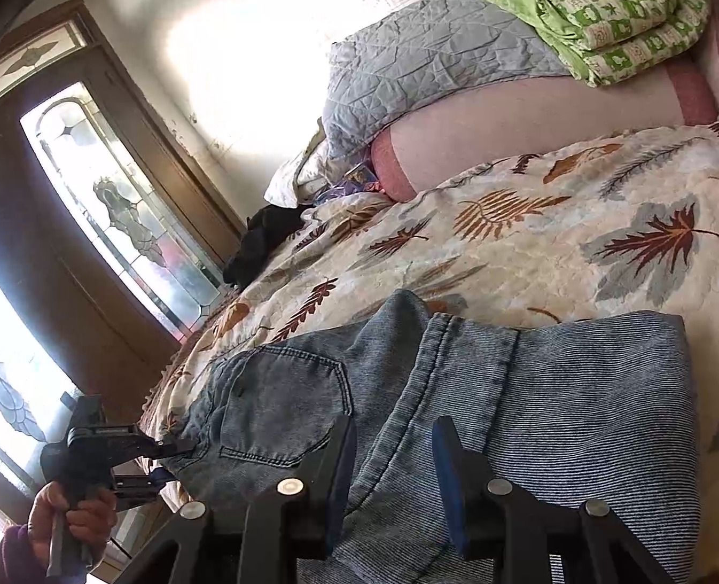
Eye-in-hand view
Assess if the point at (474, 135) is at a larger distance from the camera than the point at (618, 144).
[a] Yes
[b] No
[a] Yes
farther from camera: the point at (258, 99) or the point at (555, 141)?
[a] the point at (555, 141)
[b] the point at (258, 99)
[b] the point at (258, 99)
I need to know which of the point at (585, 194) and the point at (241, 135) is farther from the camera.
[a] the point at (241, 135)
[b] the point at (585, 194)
[a] the point at (241, 135)
